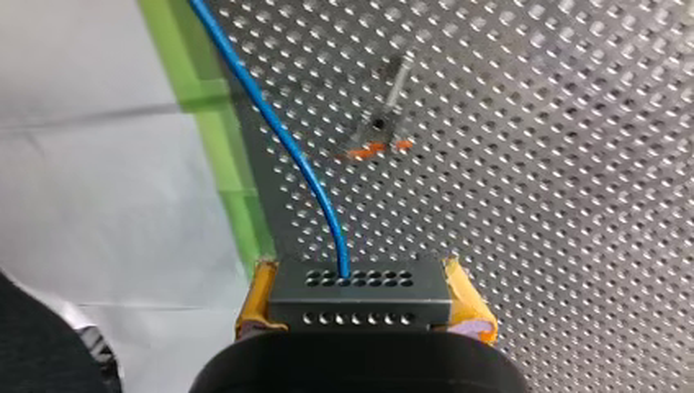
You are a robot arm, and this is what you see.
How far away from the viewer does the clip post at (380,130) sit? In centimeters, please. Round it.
Approximately 42 centimeters.

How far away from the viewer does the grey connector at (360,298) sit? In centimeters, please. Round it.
Approximately 11 centimeters.

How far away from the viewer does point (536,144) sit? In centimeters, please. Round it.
Approximately 40 centimeters.

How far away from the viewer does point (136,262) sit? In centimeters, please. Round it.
Approximately 58 centimeters.

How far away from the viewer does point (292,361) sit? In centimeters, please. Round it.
Approximately 8 centimeters.

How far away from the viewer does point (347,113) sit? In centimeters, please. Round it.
Approximately 42 centimeters.

